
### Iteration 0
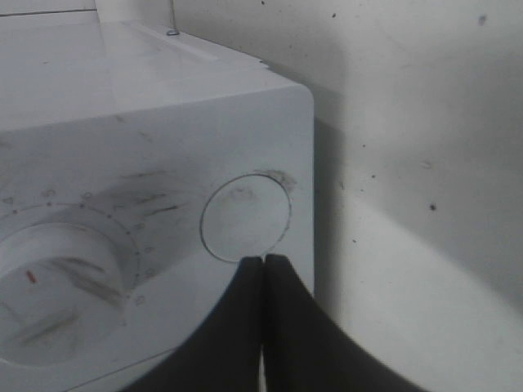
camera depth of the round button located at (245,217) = 14.7 cm

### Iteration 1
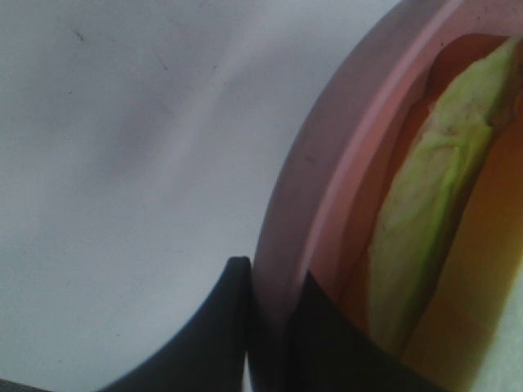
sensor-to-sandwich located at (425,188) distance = 11.7 cm
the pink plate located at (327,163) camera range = 8.2 cm
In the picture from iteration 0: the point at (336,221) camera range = 18.1 cm
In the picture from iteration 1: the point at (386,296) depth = 11.8 cm

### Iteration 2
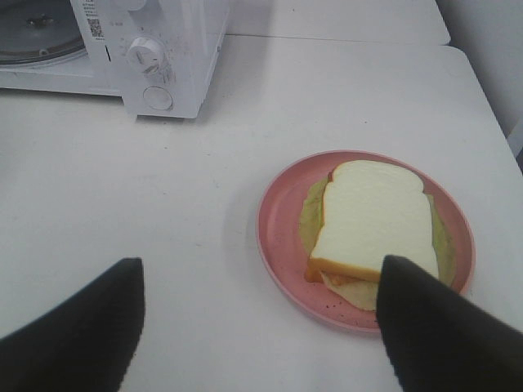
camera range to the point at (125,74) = 48.9 cm
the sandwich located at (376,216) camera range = 38.0 cm
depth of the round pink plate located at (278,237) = 41.9 cm
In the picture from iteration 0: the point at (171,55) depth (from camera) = 19.3 cm

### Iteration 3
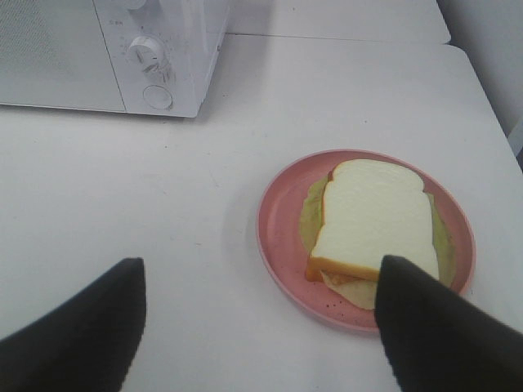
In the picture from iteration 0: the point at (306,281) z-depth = 17.4 cm
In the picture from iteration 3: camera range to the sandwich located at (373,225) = 37.2 cm
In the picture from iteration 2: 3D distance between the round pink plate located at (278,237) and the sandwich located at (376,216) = 10.1 cm
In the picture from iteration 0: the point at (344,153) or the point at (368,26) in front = the point at (368,26)
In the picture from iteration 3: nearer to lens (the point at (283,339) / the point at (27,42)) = the point at (283,339)
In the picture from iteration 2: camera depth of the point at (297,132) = 53.8 cm
